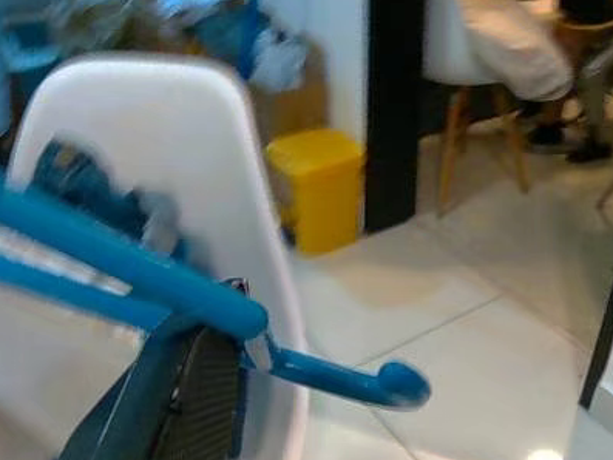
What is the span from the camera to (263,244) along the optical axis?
2.338 feet

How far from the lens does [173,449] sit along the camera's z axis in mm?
80

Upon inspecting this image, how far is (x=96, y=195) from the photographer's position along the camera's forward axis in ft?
2.137

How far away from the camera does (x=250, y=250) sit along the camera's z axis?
2.367ft

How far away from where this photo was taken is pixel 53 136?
737mm

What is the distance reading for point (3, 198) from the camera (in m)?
0.103

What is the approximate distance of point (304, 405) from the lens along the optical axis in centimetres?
73.8
